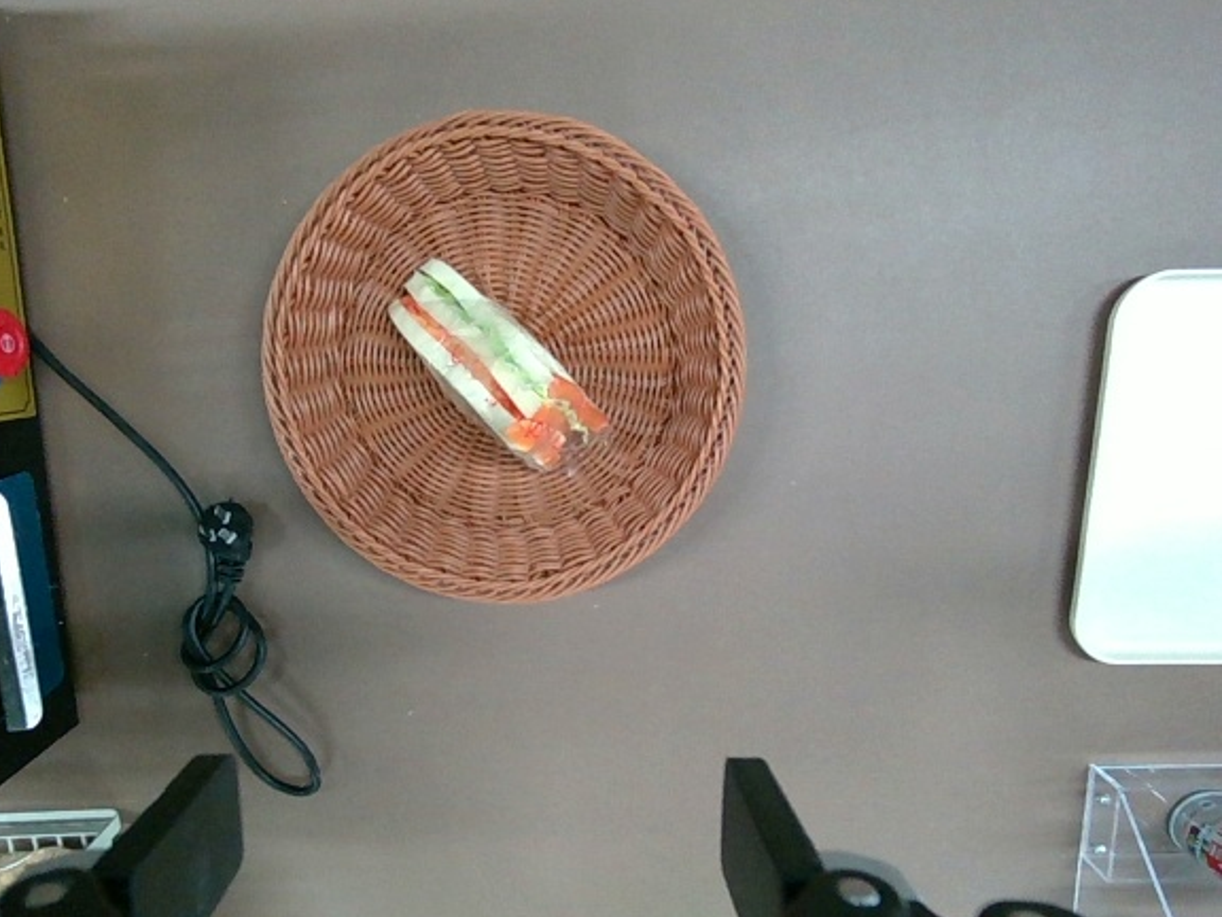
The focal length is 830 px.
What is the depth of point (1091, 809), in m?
0.601
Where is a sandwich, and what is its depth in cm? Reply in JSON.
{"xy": [497, 368], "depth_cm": 44.1}
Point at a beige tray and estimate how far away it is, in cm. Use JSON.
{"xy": [1159, 474], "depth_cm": 54.3}
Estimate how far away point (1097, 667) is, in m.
0.579
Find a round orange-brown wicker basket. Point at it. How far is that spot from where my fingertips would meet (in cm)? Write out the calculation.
Where the fingertips would meet: pixel (487, 769), depth ≈ 16.3 cm
Round orange-brown wicker basket: pixel (650, 410), depth ≈ 53.8 cm
Ahead = object depth − fingertip depth = 53.8 − 16.3 = 37.5 cm
Right of the fingertips ≈ 7.8 cm
Down from the fingertips ≈ -11.4 cm
Straight-line distance = √(ahead² + right² + down²) = √(37.5² + 7.8² + (-11.4)²) = 40.0 cm
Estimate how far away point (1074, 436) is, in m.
0.545
